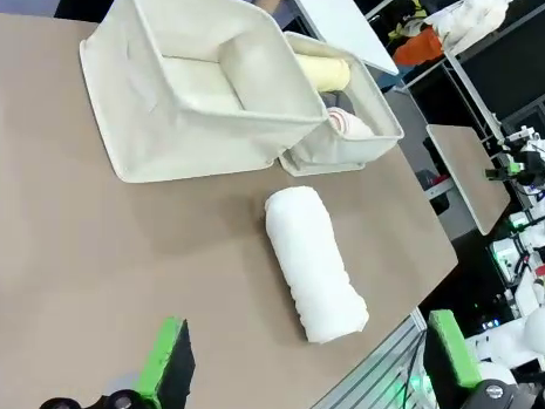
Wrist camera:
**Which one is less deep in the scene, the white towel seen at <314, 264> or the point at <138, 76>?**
The point at <138, 76>

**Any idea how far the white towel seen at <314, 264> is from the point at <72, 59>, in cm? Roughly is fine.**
41 centimetres

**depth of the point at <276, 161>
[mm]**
686 millimetres

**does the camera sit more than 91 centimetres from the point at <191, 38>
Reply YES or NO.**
NO

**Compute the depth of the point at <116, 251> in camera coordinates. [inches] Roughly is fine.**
16 inches

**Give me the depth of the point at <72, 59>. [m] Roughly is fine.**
0.48 metres

